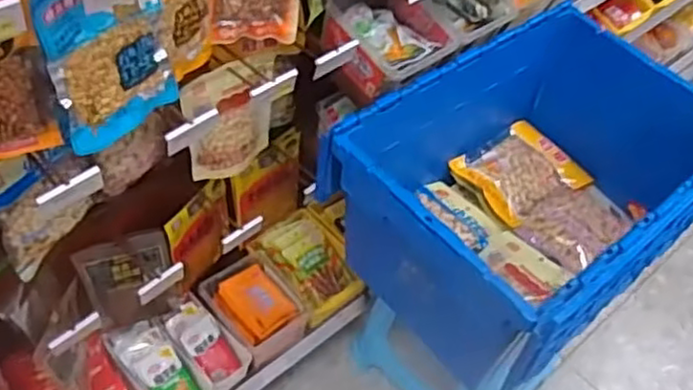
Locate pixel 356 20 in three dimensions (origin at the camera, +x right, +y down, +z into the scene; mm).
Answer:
(17, -288, 1149)

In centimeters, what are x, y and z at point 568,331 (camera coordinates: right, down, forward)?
(29.0, 17.8, 91.2)

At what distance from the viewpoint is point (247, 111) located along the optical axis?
1.136 m

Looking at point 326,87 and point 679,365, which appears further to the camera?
point 679,365

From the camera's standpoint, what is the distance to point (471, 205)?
126.3 cm

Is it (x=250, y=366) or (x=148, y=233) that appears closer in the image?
(x=148, y=233)

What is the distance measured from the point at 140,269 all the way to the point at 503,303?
0.651 meters

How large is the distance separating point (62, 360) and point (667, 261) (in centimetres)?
143.7

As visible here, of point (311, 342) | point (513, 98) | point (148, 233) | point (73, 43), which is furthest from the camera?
point (311, 342)

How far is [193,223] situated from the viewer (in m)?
1.266

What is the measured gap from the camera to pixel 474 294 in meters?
0.943

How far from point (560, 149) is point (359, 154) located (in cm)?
52.6

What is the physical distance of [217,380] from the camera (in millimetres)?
1315

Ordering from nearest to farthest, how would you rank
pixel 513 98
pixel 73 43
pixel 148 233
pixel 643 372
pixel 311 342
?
pixel 73 43 → pixel 148 233 → pixel 513 98 → pixel 311 342 → pixel 643 372

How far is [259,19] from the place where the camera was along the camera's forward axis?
3.237 ft

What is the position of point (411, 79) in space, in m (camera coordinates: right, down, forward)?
(0.100, -0.179, 1.083)

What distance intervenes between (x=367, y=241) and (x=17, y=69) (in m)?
0.569

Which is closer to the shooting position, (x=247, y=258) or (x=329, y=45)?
(x=329, y=45)

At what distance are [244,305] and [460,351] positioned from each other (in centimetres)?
47.6

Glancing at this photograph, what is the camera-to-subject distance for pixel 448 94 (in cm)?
116.2

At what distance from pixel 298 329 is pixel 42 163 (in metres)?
0.647

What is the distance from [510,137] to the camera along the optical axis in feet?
4.432

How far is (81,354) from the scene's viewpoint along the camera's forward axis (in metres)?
1.136
